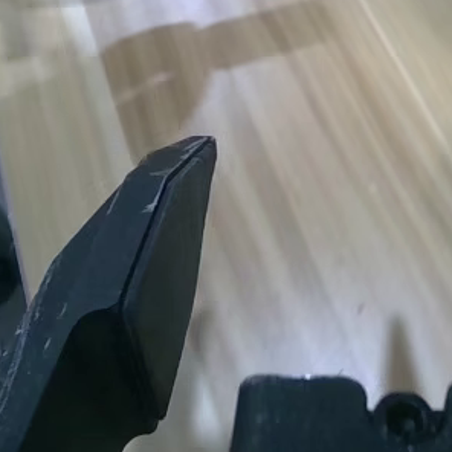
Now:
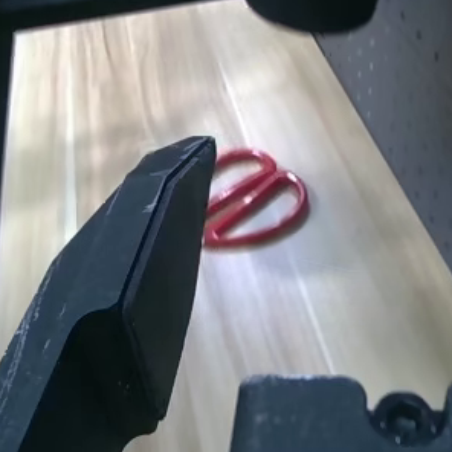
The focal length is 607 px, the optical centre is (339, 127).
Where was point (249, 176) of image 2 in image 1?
out of view
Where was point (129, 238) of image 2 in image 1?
on the gripper
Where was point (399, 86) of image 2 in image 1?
out of view
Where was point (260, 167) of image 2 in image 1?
out of view
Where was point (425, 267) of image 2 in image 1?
out of view
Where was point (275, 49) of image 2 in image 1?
out of view
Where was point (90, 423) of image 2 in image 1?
on the gripper
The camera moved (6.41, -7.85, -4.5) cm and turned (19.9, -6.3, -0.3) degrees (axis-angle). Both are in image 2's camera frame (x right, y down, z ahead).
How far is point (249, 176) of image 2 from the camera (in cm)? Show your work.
In image 1: out of view, so can't triangulate
Estimated depth ~ 46.5 cm
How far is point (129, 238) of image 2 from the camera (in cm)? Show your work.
In image 1: it moves with the camera, so can't triangulate
Estimated depth ~ 9.2 cm
